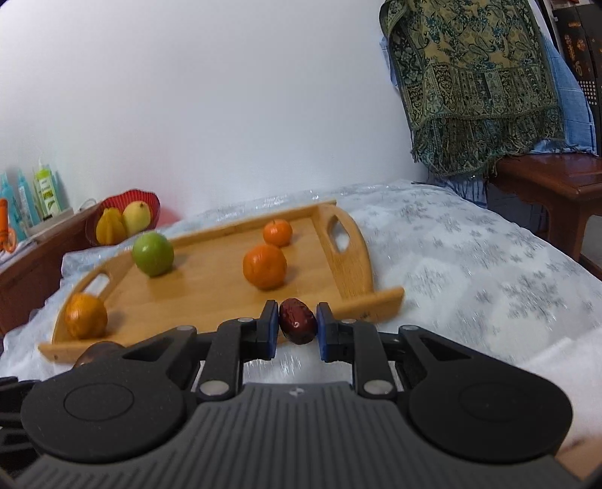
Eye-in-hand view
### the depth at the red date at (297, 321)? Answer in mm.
about 122 millimeters

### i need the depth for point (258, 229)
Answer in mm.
about 421 millimeters

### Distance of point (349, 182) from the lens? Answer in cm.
about 75.7 centimeters

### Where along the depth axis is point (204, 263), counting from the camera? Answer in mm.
about 353 millimeters

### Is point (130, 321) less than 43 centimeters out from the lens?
yes

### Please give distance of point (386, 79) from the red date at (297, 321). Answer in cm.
about 75.0 centimeters

